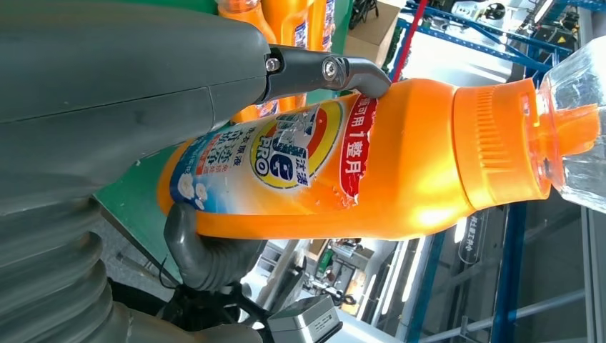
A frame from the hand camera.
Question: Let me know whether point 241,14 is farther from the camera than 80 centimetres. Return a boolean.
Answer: false

